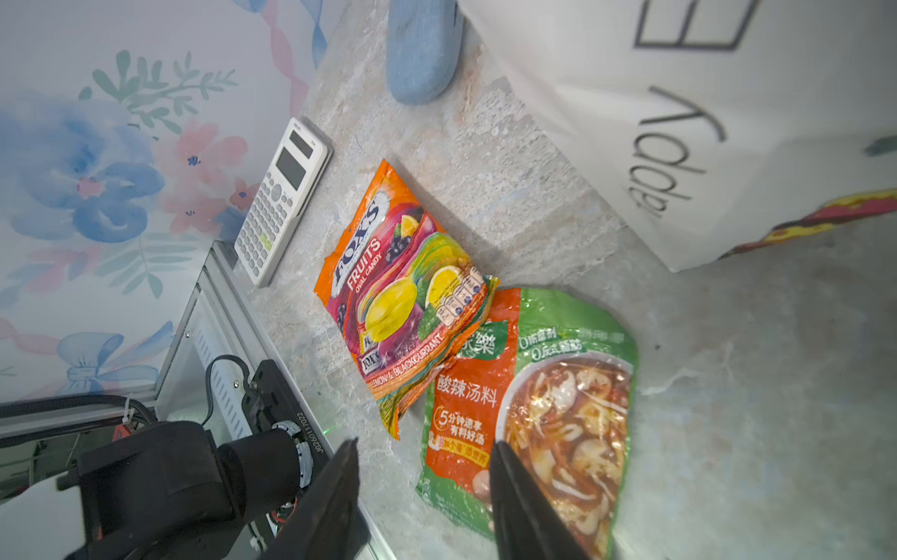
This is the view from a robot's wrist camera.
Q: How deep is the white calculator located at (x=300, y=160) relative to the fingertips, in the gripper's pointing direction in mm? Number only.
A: 284
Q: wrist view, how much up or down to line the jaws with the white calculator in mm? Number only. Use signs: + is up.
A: +46
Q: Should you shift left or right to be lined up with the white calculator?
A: left
